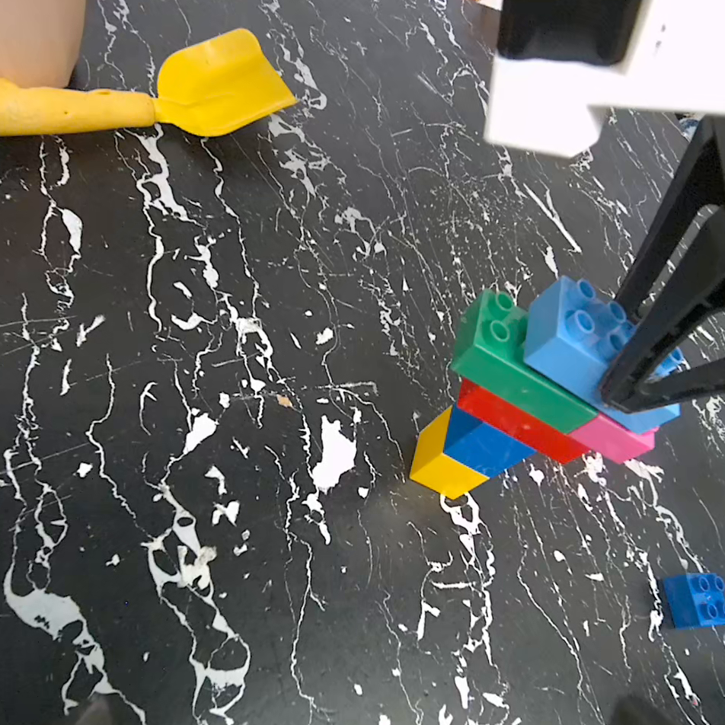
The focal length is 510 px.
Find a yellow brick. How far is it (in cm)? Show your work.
Pixel: (439, 471)
Opposite edges: (423, 429), (458, 496)
Apparent size = sqrt((458 - 423)**2 + (496 - 429)**2) = 76 px
True size ~ 4.3 cm
Depth = focal length * true size / apparent size = 510 * 4.3 / 76 = 28.9 cm
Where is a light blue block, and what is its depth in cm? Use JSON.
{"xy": [576, 334], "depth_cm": 19.3}
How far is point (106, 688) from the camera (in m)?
0.208
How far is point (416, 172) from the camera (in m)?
0.421
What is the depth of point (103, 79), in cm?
32.7
